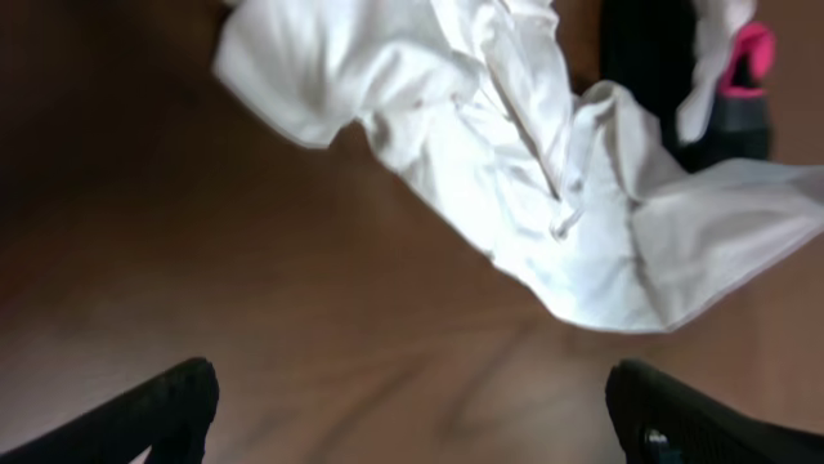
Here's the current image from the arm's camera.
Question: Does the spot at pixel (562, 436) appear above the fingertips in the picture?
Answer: no

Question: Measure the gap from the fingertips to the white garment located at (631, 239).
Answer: 36.5 cm

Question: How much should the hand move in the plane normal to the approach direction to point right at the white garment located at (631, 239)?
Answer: right: 20.6 cm / down: 10.7 cm

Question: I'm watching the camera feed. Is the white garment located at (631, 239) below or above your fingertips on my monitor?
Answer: above

